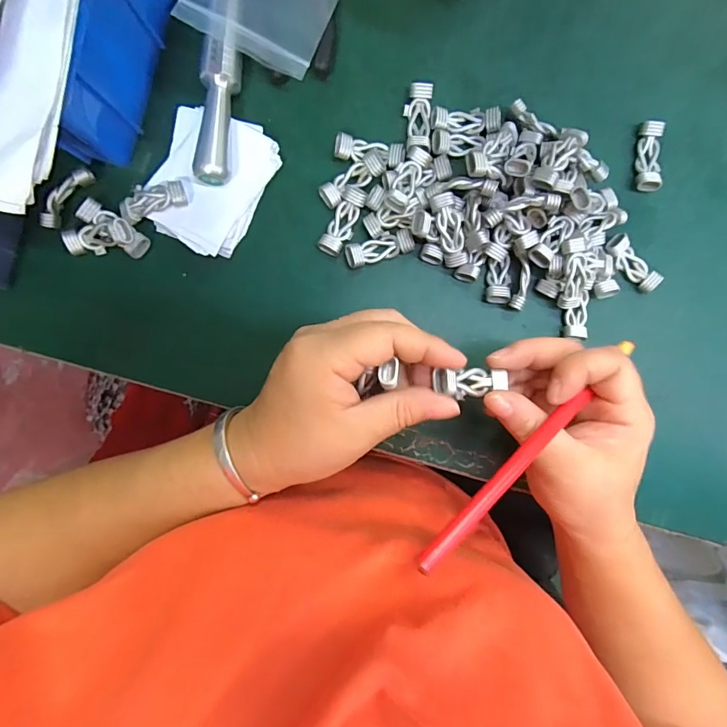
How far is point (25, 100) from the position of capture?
0.195 meters

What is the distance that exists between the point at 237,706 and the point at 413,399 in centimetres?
13.2

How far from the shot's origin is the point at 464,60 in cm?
27.8

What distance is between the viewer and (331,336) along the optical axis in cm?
19.5

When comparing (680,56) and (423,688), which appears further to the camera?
(680,56)

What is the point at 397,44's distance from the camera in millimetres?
280

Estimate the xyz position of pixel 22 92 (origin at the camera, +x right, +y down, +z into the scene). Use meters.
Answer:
(-0.149, -0.119, 0.195)

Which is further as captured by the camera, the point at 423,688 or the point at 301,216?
the point at 301,216

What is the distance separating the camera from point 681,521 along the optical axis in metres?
0.291

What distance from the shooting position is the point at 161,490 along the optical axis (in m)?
0.215

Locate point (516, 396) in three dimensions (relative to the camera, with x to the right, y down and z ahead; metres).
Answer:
(0.080, 0.017, 0.220)

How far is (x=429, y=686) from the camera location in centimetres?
16.4

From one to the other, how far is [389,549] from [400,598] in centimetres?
3.1

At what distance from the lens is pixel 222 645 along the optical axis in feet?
0.516

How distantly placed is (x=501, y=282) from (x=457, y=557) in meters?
0.175

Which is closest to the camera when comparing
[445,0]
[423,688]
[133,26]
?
[423,688]

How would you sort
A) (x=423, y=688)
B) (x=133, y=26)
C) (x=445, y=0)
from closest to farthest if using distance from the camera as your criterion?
(x=423, y=688)
(x=133, y=26)
(x=445, y=0)

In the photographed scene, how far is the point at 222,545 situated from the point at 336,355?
99 mm

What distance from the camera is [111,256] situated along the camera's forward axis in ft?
0.953

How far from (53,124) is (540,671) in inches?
12.70

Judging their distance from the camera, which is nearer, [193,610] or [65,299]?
[193,610]

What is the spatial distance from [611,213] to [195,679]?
32.4cm

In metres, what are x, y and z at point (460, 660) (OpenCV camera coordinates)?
(0.040, 0.123, 0.175)
